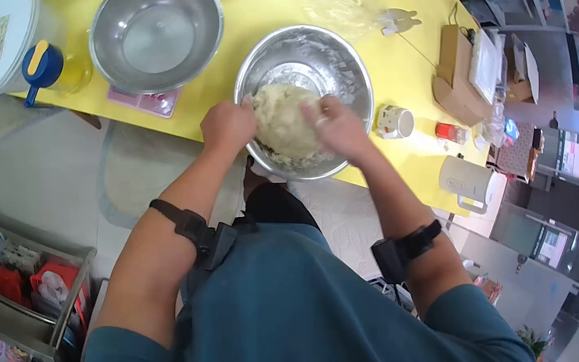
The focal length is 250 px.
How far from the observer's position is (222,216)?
52.8 cm

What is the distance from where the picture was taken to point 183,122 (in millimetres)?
468

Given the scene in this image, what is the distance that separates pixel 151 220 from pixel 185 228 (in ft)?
0.144

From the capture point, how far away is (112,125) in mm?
551

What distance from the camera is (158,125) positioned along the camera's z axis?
1.470 ft

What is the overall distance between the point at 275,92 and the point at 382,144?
45.2 cm

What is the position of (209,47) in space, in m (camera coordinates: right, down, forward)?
(-0.134, -0.227, 0.366)

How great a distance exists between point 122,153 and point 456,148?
124.2 cm

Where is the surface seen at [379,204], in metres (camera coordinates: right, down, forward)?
(0.140, 0.037, 0.368)

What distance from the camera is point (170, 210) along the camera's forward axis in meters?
0.287

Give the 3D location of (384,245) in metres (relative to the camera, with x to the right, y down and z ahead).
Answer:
(0.136, 0.093, 0.331)

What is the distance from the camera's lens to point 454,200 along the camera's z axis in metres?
1.024

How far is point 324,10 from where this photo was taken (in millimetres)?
519

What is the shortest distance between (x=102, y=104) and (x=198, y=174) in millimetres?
296

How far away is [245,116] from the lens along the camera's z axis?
39.5 centimetres

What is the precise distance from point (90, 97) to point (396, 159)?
0.886 meters

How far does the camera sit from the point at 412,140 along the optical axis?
80.4 cm
